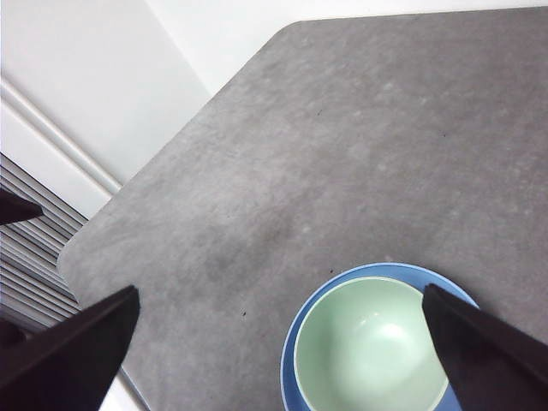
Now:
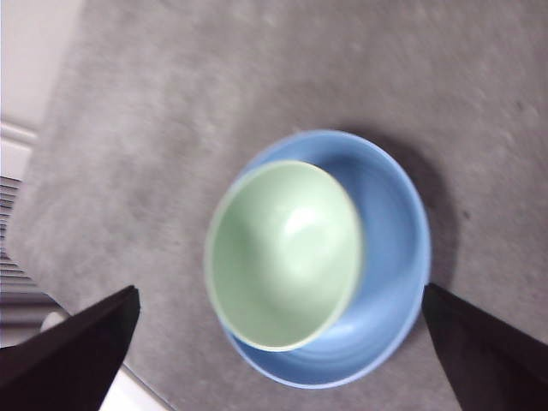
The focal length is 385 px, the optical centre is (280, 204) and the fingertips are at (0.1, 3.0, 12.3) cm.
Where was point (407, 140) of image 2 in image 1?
[487, 298]
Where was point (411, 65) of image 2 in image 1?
[500, 242]
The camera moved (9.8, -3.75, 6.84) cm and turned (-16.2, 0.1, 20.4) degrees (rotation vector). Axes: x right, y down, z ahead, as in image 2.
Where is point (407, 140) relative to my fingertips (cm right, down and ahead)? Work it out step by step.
Same point in image 1: (487, 298)
Lens distortion: small
Without the rotation = (487, 298) rotated by (16.2, -0.1, -20.4) degrees = (486, 112)
Disparity in x = 486 - 407 = 79 px
Pixels from centre = 486 - 280 = 206 px
Depth = (focal length * move right - pixels from centre * move ahead) / disparity = (385 * 9.8 - 206 * 6.84) / 79 = (3773 - 1409.04) / 79 = 2363.96 / 79 = 29.9 cm
Right of the camera = (x - centre x) * depth / focal length = (407 - 280) * 29.9 / 385 = 9.9 cm
Down from the camera = (y - centre y) * depth / focal length = (140 - 204) * 29.9 / 385 = -5.0 cm
From the fingertips = (right, down, depth) - fingertips = (9.9, -5.0, 29.9) - (0.1, 3.0, 12.3) = (9.8, -8.0, 17.6) cm
If I closed now, would that point be between the fingertips? no
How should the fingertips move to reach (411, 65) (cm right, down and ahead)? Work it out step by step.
Same point in image 1: (500, 242)
Lens distortion: small
Without the rotation = (500, 242) rotated by (16.2, -0.1, -20.4) degrees = (488, 51)
Disparity in x = 488 - 411 = 77 px
Pixels from centre = 488 - 280 = 208 px
Depth = (focal length * move right - pixels from centre * move ahead) / disparity = (385 * 9.8 - 208 * 6.84) / 77 = (3773 - 1422.72) / 77 = 2350.28 / 77 = 30.5 cm
Right of the camera = (x - centre x) * depth / focal length = (411 - 280) * 30.5 / 385 = 10.4 cm
Down from the camera = (y - centre y) * depth / focal length = (65 - 204) * 30.5 / 385 = -11.0 cm
From the fingertips = (right, down, depth) - fingertips = (10.4, -11.0, 30.5) - (0.1, 3.0, 12.3) = (10.3, -14.0, 18.2) cm
If I closed now, would that point be between the fingertips? no
